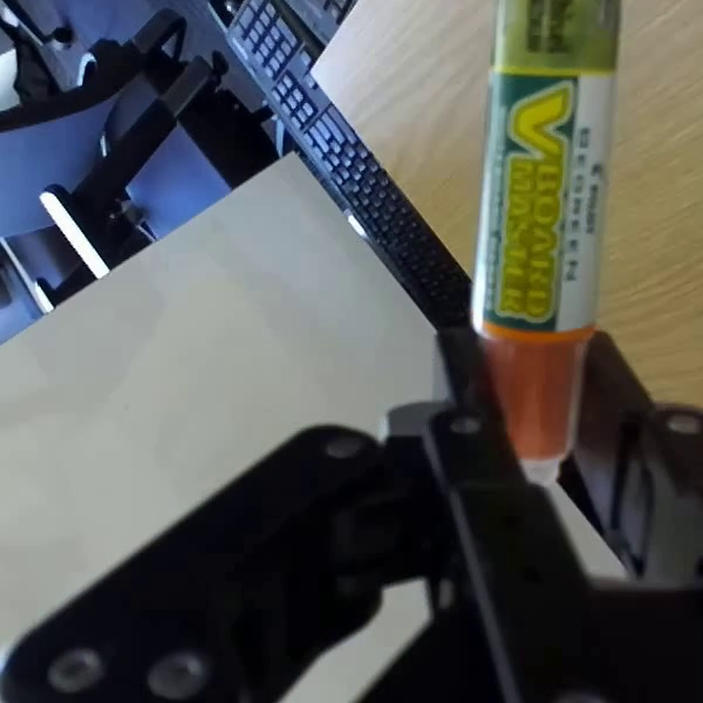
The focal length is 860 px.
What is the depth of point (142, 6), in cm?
222.3
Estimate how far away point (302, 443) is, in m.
0.12
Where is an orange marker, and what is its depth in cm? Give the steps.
Location: (550, 141)
Endpoints: (484, 161), (605, 170)
Size in pixels = √((605 − 484)² + (170 − 161)²) = 121 px
True size ≈ 2.0 cm
Depth = focal length × true size / size in pixels = 860 × 2.0 / 121 = 14.2 cm
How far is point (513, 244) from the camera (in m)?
0.15
